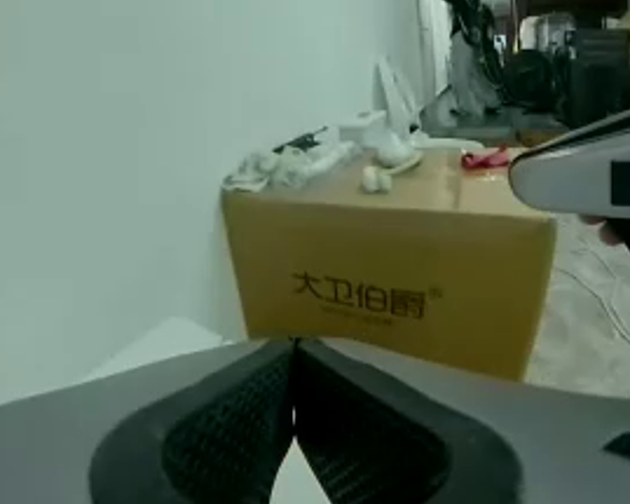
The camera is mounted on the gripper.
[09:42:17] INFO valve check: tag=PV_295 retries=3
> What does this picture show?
A gripper's dark jaws point toward a brown cardboard box with Chinese characters on its front and assorted mostly white items on top, beside a pale wall, with a cluttered area behind.
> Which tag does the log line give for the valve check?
The tag is PV_295.
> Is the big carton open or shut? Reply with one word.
Shut
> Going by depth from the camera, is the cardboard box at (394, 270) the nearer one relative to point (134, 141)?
No
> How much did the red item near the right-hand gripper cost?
The photo doesn't show what it cost, so I can't tell.
